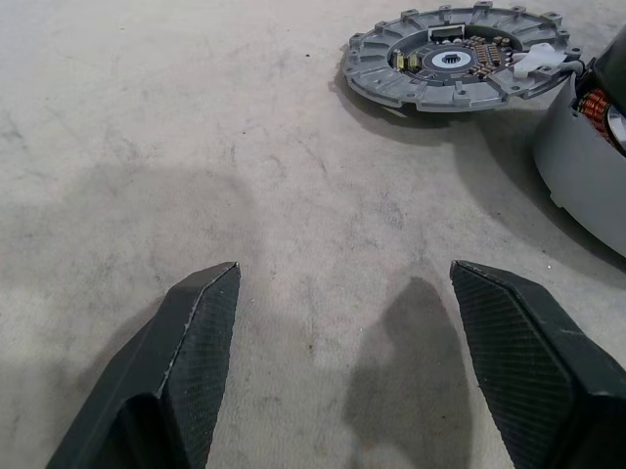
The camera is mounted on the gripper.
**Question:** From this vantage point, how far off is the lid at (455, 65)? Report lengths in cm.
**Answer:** 15.6

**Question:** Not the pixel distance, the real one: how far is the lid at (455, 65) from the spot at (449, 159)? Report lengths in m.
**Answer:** 0.045

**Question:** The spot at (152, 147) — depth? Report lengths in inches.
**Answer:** 5.6

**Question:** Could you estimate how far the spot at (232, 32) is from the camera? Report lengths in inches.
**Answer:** 7.7

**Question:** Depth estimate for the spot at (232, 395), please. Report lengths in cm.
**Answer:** 8.5

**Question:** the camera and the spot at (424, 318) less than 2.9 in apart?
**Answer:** No

